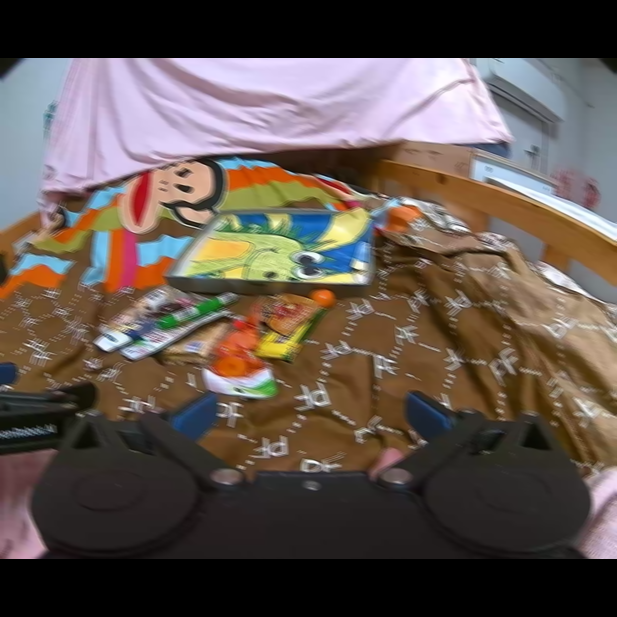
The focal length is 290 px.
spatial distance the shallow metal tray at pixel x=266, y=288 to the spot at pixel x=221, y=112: 0.621m
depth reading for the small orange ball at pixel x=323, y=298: 0.398m
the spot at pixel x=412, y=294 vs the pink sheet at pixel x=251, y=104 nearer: the spot at pixel x=412, y=294
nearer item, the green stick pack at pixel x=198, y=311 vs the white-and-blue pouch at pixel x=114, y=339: the white-and-blue pouch
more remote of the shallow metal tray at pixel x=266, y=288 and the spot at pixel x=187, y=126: the spot at pixel x=187, y=126
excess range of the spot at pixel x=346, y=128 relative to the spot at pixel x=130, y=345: 0.342m
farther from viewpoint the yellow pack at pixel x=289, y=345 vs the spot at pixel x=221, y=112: the spot at pixel x=221, y=112
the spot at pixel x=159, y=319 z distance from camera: 0.363m
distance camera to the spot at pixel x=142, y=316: 0.373m
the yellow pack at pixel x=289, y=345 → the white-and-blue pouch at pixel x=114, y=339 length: 0.233m
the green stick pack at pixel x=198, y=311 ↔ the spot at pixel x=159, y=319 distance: 0.058m
